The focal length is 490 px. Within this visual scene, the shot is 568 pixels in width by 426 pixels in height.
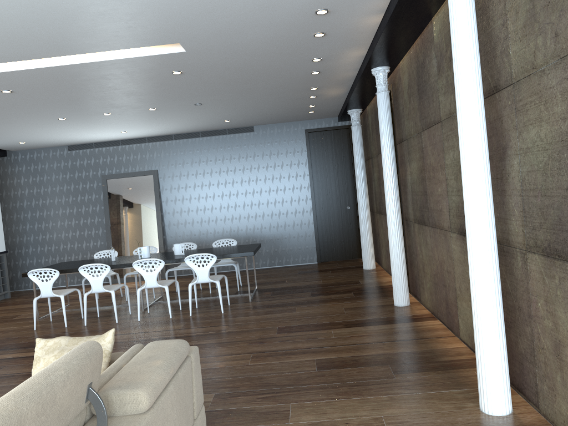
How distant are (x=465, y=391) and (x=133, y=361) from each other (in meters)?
2.26

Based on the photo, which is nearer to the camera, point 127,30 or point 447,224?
point 127,30

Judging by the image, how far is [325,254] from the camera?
410 inches

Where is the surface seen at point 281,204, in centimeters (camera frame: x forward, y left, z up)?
(1033, 5, 18)

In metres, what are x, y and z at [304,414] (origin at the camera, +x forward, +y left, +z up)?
(3.31, -0.14, -1.36)

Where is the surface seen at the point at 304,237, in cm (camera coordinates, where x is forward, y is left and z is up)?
(1034, -44, -52)

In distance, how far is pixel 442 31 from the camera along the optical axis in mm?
4150

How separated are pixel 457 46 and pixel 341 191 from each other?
7385mm

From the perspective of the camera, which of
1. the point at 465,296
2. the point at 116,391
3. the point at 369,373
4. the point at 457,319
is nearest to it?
the point at 116,391

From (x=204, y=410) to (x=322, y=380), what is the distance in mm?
1123

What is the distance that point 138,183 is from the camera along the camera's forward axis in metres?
10.4

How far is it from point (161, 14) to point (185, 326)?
12.0 ft

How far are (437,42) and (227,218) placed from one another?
6.77m

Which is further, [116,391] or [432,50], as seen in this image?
[432,50]

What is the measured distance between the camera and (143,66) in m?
5.24

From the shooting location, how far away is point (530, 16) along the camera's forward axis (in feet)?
8.67

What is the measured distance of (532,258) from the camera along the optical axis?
9.49 feet

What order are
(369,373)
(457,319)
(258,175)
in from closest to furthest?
1. (369,373)
2. (457,319)
3. (258,175)

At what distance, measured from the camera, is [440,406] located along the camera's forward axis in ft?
10.6

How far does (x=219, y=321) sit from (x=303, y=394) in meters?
2.67

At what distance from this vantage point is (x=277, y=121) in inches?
395

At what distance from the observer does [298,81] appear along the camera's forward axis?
664cm

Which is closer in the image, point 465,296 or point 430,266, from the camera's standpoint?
point 465,296
